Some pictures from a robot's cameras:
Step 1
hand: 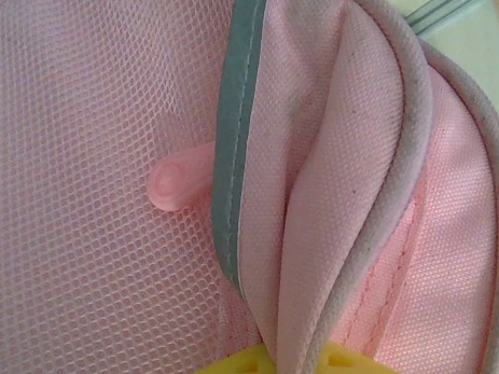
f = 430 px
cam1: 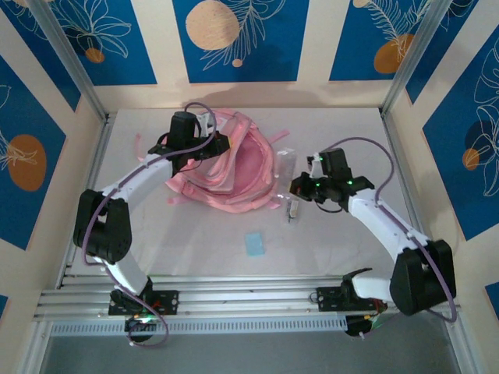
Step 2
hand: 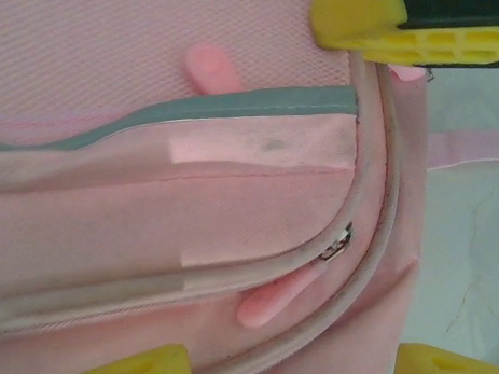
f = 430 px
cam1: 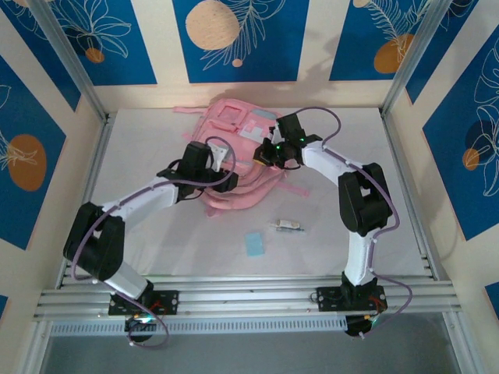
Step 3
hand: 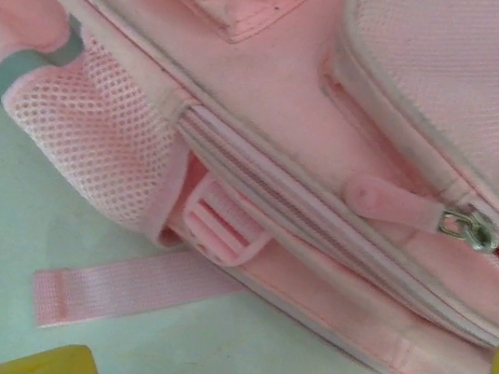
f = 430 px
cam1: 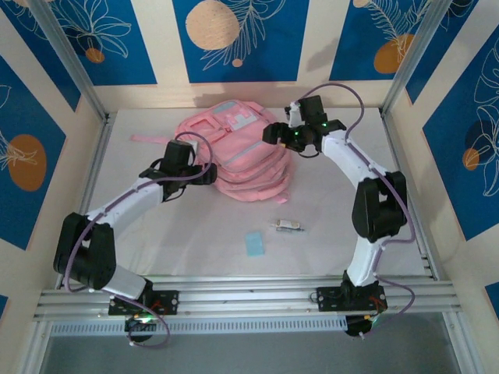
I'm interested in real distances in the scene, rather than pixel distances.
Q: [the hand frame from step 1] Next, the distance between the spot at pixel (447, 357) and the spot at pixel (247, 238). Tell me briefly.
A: Somewhere around 5.2 centimetres.
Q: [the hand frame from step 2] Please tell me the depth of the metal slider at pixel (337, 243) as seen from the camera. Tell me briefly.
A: 13.7 centimetres, roughly.
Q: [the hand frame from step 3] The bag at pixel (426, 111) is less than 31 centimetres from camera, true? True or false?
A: True
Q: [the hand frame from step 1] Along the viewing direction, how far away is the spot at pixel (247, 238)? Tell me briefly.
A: Roughly 8.5 centimetres.
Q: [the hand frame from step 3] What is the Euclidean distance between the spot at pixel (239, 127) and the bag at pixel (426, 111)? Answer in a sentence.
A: I get 5.9 centimetres.
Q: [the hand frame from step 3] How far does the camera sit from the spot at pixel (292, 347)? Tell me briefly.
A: About 20.5 centimetres.
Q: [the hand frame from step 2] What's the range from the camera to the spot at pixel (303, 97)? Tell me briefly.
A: 12.5 centimetres, roughly.
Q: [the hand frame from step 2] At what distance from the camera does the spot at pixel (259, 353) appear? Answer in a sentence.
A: Its depth is about 12.9 centimetres.
